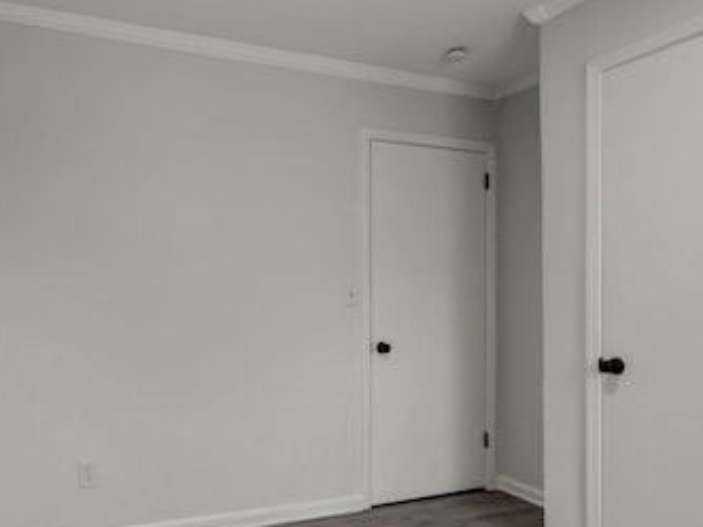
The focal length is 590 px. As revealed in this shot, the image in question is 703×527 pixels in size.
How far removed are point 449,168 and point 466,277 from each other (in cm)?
65

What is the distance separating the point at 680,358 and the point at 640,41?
1.16 m

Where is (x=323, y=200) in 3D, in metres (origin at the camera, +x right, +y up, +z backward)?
(-0.17, 0.32, -3.23)

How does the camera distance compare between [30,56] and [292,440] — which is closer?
[30,56]

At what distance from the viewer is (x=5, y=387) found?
92.9 inches

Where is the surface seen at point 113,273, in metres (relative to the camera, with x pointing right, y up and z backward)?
(-1.12, -0.04, -2.64)

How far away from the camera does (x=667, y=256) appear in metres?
2.31

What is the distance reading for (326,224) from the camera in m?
3.23

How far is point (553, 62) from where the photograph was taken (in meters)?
2.80

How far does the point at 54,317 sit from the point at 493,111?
283cm

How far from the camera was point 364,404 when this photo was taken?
329 cm

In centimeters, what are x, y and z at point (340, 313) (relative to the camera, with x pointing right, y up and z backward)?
(-8, -28, -325)

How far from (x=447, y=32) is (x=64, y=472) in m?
2.75

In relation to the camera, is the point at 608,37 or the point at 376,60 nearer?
the point at 608,37

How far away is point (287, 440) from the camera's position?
3.04m

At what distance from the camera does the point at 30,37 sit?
2.55 metres

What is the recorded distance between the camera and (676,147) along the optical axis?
2319 millimetres

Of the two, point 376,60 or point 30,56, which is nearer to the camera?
point 30,56

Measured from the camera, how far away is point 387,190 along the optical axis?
3452 millimetres

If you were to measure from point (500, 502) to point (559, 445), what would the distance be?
1051mm

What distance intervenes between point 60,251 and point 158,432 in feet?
3.19
